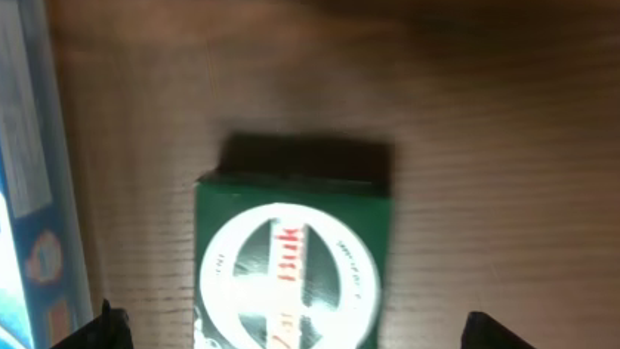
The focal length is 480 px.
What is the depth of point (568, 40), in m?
0.150
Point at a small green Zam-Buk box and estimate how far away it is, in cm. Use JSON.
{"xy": [292, 232], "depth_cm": 14.8}
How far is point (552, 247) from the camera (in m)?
0.164
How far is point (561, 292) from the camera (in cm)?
16.7
